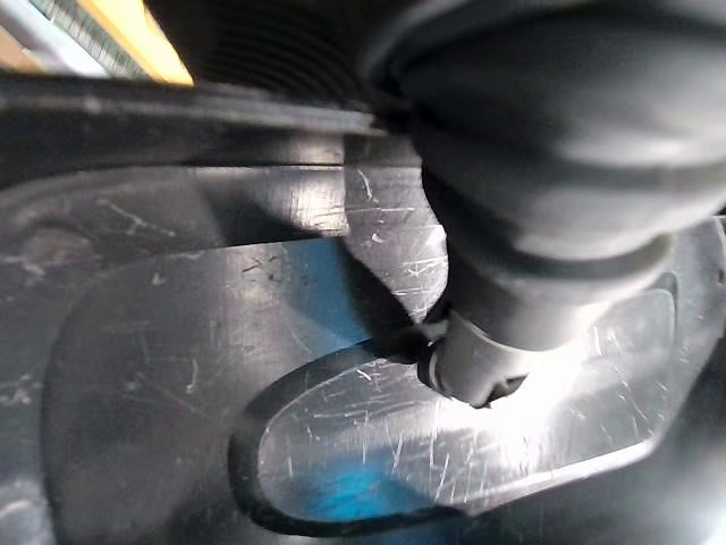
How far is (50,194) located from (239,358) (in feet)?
0.255

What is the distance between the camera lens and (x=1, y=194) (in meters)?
0.094

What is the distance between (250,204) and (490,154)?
8.4 centimetres

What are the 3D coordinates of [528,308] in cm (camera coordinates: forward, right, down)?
(8.3, 3.8, 0.6)

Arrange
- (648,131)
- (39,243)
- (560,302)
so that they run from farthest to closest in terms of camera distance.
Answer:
1. (39,243)
2. (560,302)
3. (648,131)

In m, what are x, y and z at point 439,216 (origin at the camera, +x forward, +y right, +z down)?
(0.088, 0.017, -0.017)

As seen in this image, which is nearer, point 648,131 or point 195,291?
point 648,131

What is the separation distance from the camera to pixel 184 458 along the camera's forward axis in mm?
139

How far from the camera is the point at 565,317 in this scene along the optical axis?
0.084 m

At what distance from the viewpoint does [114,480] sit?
0.432ft

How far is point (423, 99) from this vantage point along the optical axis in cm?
6.7

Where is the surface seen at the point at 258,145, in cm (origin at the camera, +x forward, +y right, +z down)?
(10.0, -3.3, -4.0)

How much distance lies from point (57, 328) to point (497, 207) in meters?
0.144

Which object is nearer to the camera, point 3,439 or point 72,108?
point 72,108

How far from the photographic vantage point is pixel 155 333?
0.128m

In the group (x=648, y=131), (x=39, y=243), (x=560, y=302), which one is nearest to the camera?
(x=648, y=131)

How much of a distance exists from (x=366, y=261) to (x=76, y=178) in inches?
3.49

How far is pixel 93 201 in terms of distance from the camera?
107 mm

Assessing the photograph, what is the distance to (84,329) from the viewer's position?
12.0cm

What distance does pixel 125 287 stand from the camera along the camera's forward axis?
0.122m

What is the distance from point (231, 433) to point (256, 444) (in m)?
0.014

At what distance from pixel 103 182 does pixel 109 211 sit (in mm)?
10
